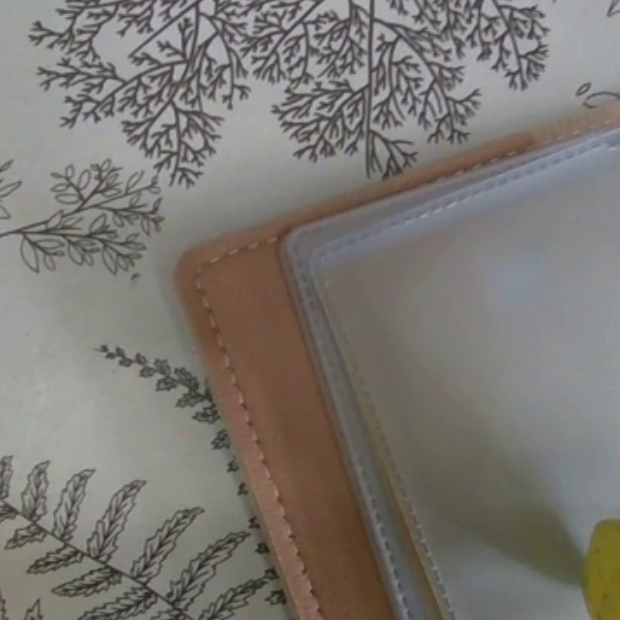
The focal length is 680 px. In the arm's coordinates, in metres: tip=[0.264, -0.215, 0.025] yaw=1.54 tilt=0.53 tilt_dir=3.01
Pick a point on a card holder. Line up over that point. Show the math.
Card holder: pixel (524, 347)
Spot straight below the gripper: (244, 542)
Gap right in the picture ≈ 0.044 m
Gap up in the picture ≈ 0.029 m
Picture right, in the arm's axes = (cos(yaw), sin(yaw)) = (cos(1.54), sin(1.54)) = (0.031, 1.000)
Picture up, in the arm's axes = (-sin(yaw), cos(yaw)) = (-1.000, 0.031)
Move = gap right · picture right + gap up · picture up = 0.044 · (0.031, 1.000) + 0.029 · (-1.000, 0.031) = (-0.028, 0.045) m
New position = tip + move = (0.264, -0.215) + (-0.028, 0.045) = (0.236, -0.170) m
Length of the move = √((-0.028)² + 0.045²) = 0.053 m
Lined up before the move (within 0.02 m)? 0.053 ≥ 0.02, so no
